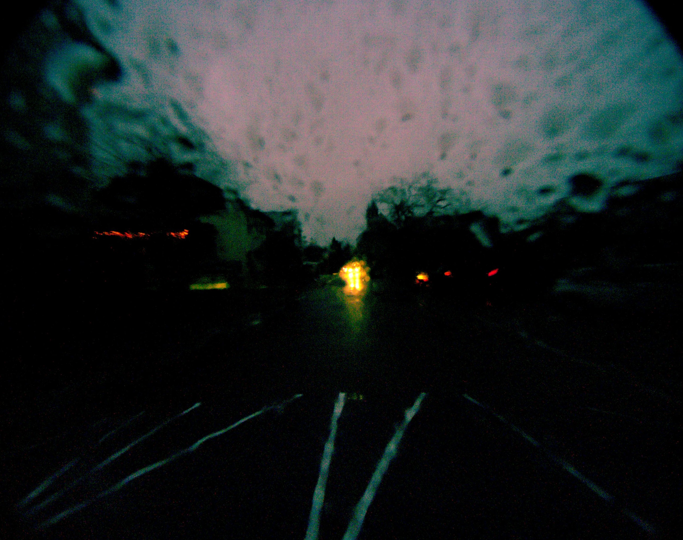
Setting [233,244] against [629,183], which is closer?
[233,244]

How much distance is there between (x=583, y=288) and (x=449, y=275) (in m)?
6.92

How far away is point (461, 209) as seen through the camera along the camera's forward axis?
17.6 m

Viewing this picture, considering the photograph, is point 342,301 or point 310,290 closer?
point 342,301

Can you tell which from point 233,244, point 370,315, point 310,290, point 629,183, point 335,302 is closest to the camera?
point 370,315

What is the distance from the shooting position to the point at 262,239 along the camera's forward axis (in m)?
24.6

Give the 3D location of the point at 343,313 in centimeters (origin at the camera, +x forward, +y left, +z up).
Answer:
(877, -3, -151)

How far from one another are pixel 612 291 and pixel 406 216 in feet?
76.2

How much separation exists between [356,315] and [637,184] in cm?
3399

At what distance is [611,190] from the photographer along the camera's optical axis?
25.6m

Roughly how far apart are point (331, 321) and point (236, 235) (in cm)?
1438

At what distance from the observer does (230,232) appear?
18.7 meters

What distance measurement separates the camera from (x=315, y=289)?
19.1 meters

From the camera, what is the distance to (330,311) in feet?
30.8

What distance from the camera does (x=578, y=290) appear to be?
7359 mm

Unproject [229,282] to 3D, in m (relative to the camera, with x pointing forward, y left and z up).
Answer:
(15.81, 7.49, -0.64)

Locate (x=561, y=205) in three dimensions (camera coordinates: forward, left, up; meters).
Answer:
(30.00, -27.33, 8.38)

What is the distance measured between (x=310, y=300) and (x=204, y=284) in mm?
7558

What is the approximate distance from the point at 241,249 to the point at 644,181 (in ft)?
126

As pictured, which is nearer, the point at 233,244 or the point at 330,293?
the point at 330,293

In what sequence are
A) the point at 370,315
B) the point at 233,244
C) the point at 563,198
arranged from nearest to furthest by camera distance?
the point at 370,315 < the point at 233,244 < the point at 563,198

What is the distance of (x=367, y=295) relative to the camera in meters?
14.1

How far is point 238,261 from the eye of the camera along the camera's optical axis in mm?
18901
